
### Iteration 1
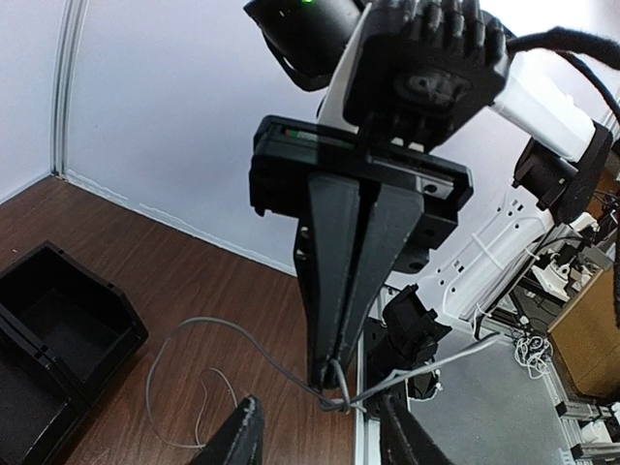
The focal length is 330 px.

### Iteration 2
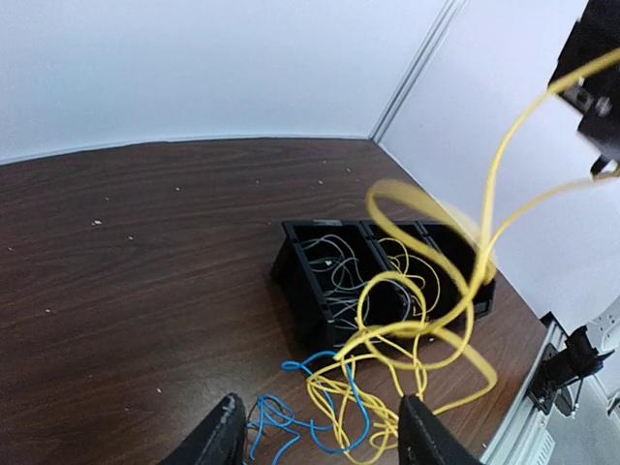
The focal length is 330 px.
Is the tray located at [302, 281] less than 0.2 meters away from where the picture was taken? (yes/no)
No.

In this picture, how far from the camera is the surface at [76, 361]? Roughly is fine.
Somewhere near 0.25 meters.

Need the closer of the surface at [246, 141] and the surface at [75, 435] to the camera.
Should be the surface at [75, 435].

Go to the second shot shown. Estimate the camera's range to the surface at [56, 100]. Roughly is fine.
Roughly 0.37 meters.

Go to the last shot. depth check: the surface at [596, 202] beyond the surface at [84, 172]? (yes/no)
Yes.

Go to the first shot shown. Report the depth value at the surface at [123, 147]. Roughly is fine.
The surface at [123, 147] sits about 0.55 meters away.

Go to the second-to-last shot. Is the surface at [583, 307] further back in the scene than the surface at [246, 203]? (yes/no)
Yes.

